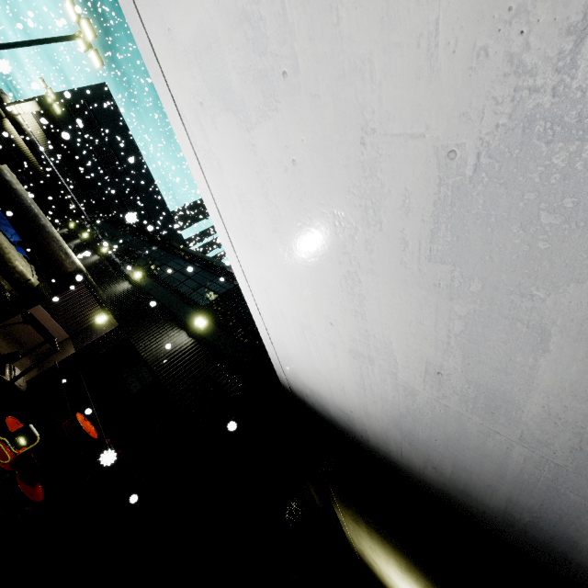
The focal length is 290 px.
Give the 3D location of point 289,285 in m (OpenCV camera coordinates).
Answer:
(-0.04, -0.09, 3.04)

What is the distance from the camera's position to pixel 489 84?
109cm

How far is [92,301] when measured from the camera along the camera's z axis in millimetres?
14523

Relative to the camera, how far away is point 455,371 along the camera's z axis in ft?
6.68

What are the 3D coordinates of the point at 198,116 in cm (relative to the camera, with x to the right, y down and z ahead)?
(-82, -153, 254)

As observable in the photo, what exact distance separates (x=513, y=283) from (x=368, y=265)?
848mm

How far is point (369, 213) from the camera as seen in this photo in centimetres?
181

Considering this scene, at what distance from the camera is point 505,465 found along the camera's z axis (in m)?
2.20

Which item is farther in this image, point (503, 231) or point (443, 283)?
point (443, 283)

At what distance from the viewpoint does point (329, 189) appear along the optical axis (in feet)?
6.36

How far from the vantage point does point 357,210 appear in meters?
1.87

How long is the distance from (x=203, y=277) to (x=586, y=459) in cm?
1142

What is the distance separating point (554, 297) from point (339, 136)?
4.38 ft

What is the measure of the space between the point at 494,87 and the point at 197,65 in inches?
81.2

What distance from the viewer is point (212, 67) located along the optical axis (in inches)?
82.0

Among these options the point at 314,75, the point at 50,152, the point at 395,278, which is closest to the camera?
the point at 314,75

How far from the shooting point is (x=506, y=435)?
202 cm

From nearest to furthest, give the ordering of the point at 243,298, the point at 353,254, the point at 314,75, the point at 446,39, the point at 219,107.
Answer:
the point at 446,39
the point at 314,75
the point at 353,254
the point at 219,107
the point at 243,298

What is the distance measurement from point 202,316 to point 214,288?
177cm

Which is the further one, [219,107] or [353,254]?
[219,107]

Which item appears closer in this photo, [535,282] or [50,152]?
[535,282]

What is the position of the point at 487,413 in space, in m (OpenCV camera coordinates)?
(1.34, 0.83, 2.04)

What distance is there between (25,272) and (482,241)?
18.9 meters
